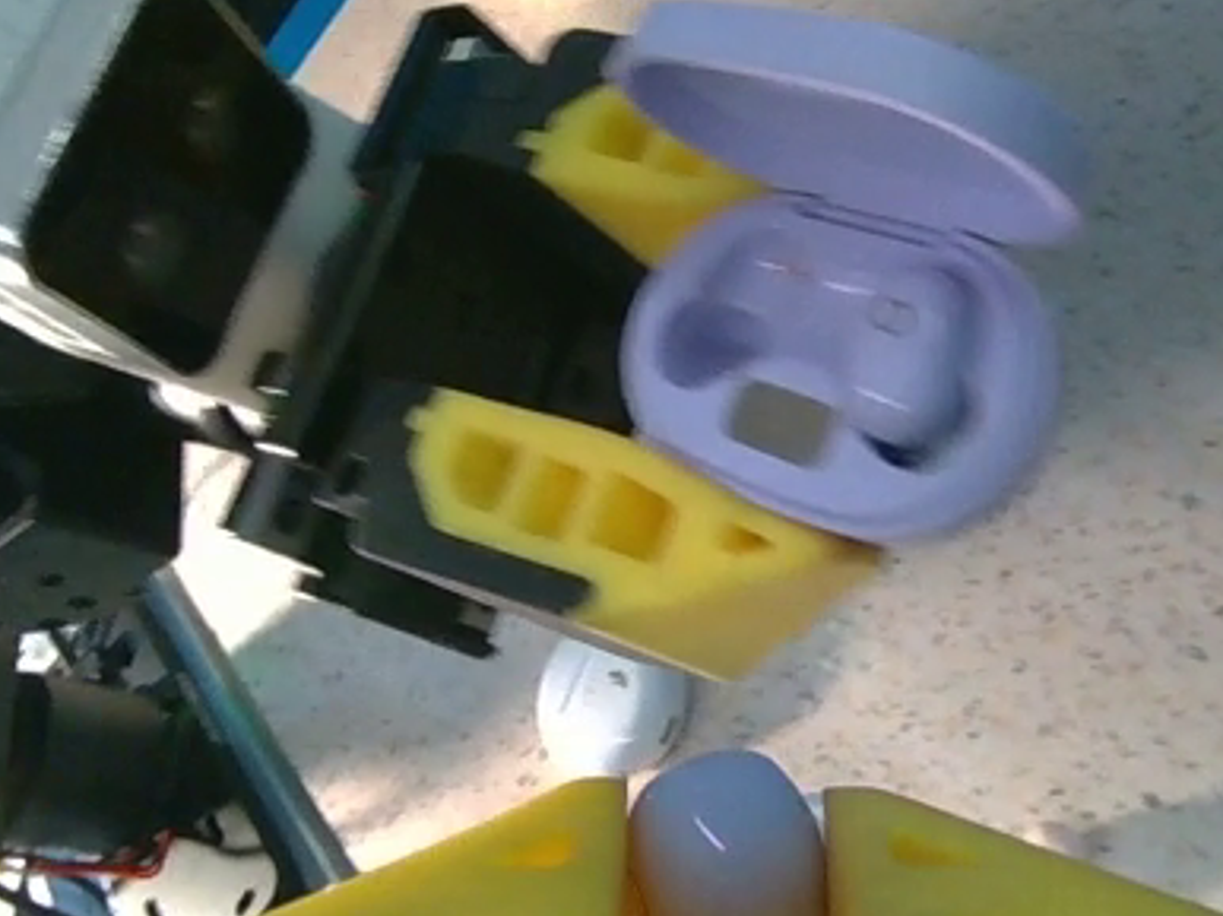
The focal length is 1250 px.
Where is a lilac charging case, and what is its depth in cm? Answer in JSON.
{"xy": [841, 353], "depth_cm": 15.3}
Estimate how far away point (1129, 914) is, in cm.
7.0
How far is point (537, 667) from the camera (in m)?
0.415
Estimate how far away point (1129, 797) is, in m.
0.297
